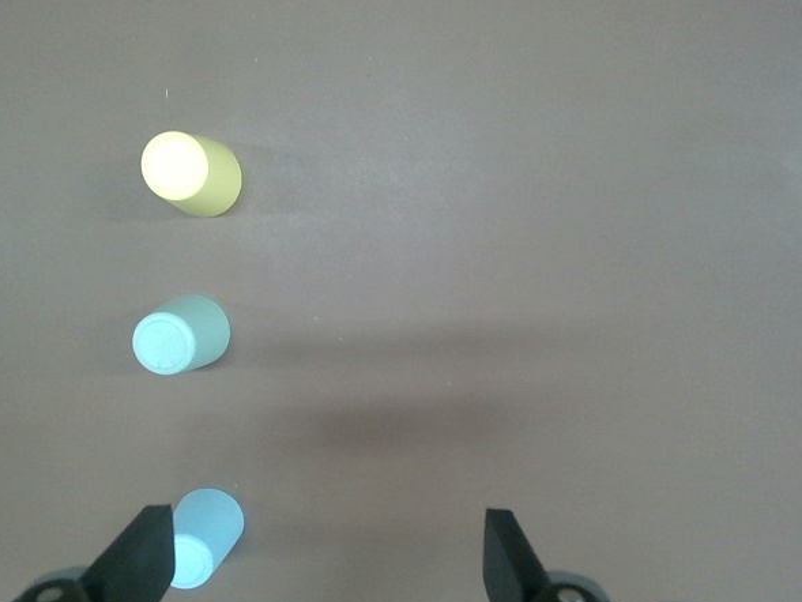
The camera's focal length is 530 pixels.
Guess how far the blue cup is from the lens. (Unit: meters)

0.504 metres

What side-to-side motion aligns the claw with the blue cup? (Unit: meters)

left: 0.142 metres

